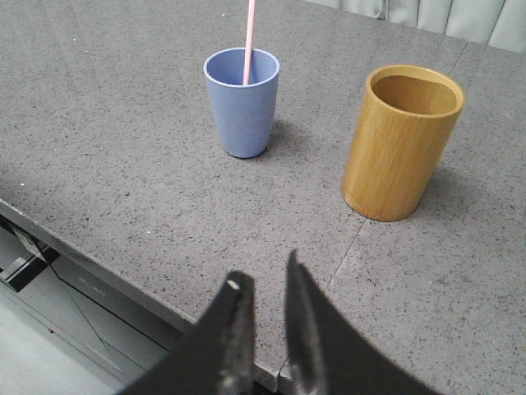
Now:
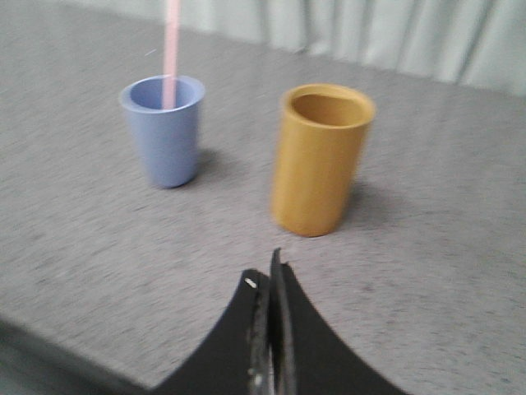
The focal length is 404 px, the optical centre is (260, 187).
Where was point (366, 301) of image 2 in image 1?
[438, 293]
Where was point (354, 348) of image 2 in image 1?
[424, 338]
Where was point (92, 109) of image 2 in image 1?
[169, 73]
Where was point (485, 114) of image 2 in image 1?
out of view
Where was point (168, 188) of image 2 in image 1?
[243, 158]
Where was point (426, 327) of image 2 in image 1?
[501, 326]
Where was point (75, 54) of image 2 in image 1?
[152, 14]
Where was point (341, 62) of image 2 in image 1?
[425, 32]
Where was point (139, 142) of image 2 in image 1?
[219, 113]
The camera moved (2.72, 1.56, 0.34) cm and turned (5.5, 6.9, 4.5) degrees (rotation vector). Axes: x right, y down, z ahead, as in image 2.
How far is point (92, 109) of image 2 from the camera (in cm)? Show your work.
In image 1: (169, 73)
Lens distortion: small
Without the rotation = (169, 73) rotated by (-5.5, -6.9, -4.5) degrees = (111, 120)
Disparity in x = 111 − 92 = 19 px
Pixels from centre = 111 − 260 = -149 px
Depth = (focal length × move right − pixels from centre × move ahead) ÷ disparity = (404 × 2.72 − (-149) × 0.34) ÷ 19 = (1098.88 − (-50.66)) ÷ 19 = 1149.54 ÷ 19 = 60.5 cm
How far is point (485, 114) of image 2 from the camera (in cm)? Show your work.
In image 1: out of view, so can't triangulate
Depth by eye ≈ 63.1 cm
